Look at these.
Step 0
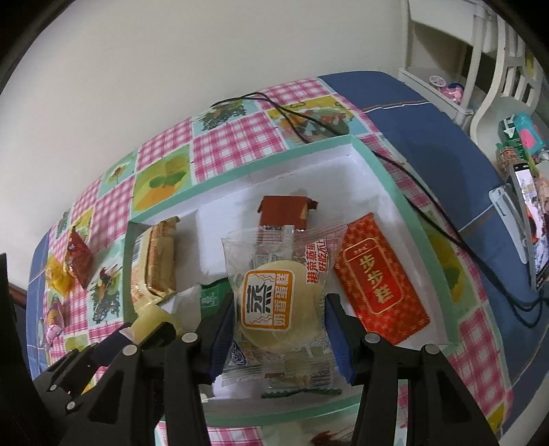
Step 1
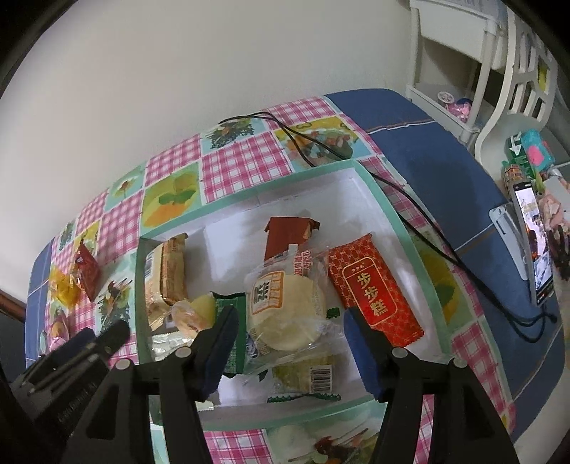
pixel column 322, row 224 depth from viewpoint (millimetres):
236
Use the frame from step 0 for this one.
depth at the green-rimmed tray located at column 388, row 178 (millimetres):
175
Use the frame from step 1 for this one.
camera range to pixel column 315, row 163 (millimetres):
276
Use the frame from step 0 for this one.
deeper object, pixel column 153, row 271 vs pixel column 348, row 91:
pixel column 348, row 91
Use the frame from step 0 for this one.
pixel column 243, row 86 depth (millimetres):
330
